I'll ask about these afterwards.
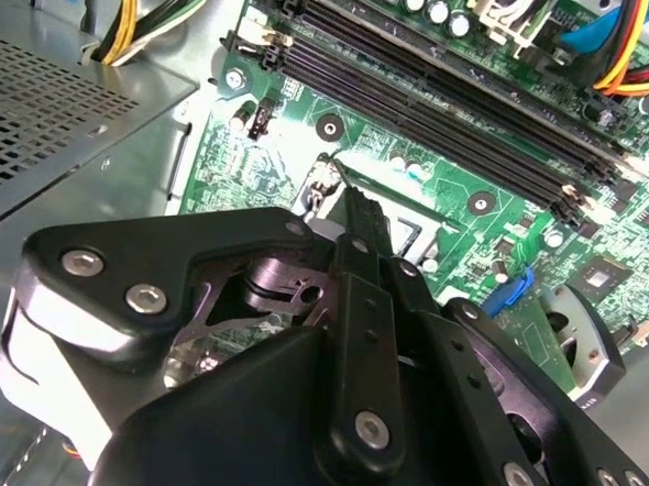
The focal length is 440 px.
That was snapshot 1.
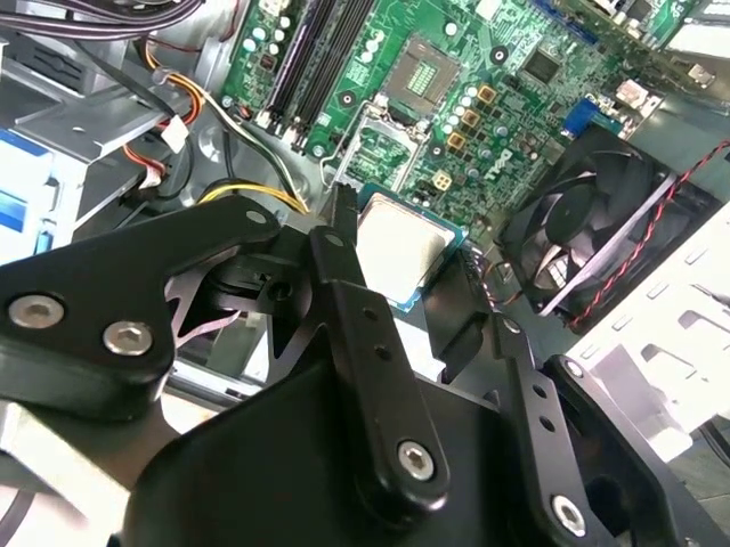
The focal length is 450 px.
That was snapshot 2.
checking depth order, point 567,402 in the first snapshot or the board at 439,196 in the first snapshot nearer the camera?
point 567,402 in the first snapshot
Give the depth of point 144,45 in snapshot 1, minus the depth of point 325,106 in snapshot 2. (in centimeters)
-15.1 cm
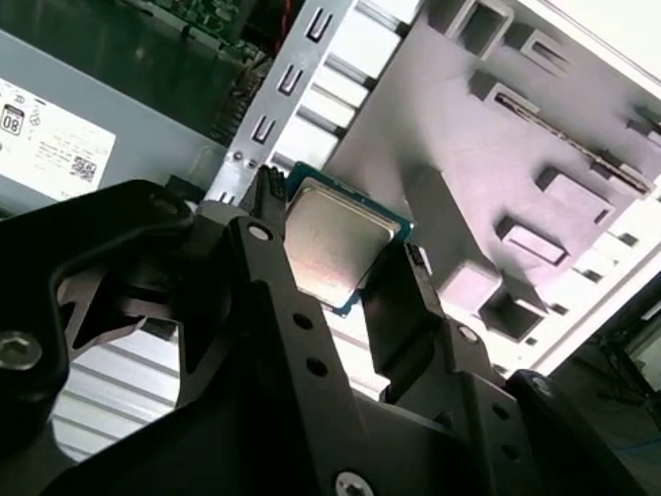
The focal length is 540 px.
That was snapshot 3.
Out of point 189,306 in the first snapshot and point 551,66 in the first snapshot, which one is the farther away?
point 551,66 in the first snapshot
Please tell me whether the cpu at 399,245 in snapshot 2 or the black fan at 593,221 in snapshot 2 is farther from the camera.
the black fan
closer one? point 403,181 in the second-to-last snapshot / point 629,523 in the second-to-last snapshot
point 629,523 in the second-to-last snapshot
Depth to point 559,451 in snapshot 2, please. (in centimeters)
7.9 cm
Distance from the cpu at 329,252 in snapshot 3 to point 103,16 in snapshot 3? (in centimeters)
22.4 cm
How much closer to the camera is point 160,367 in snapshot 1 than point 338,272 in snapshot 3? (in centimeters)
7.9 cm
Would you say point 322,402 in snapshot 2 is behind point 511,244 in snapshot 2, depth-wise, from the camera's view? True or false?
false
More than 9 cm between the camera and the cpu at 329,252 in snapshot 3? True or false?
true
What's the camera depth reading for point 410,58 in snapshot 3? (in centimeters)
36.5 cm
